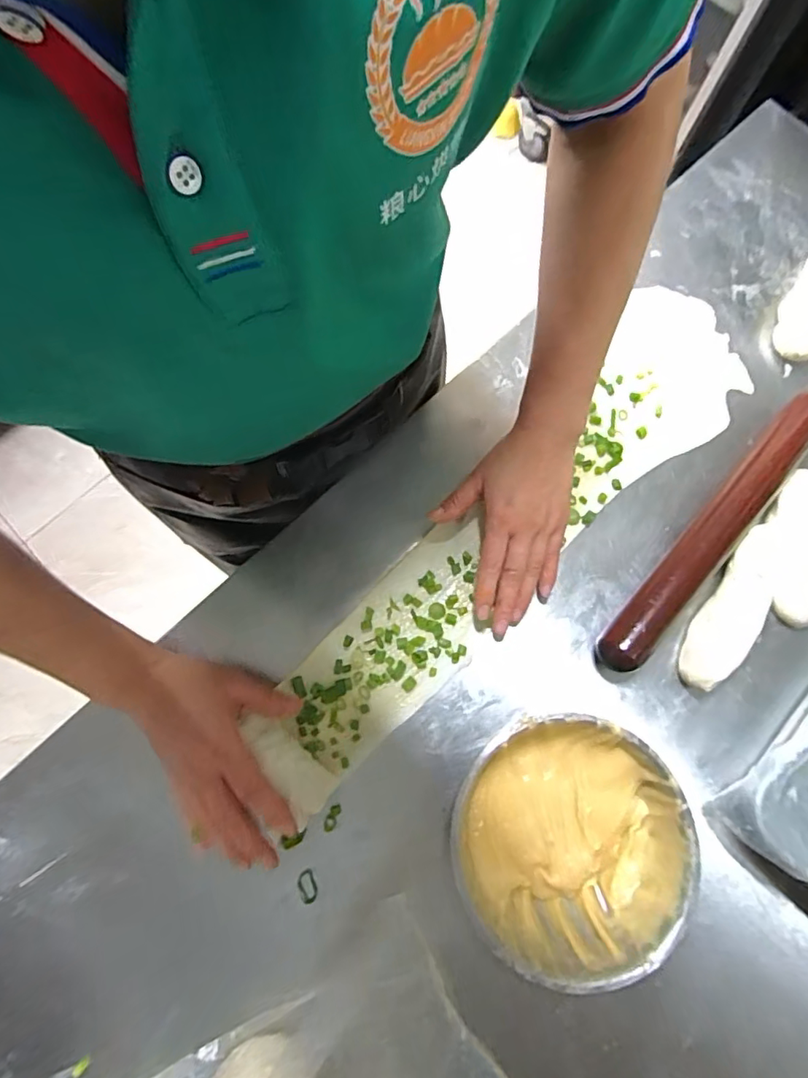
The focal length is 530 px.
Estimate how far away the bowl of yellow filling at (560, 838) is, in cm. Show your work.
Opposite edges: (574, 715), (576, 995)
True size ≈ 20.9 cm
Apparent size = sqrt((576 - 574)^2 + (995 - 715)^2) = 280 px
Depth = focal length * true size / apparent size = 530 * 20.9 / 280 = 39.6 cm
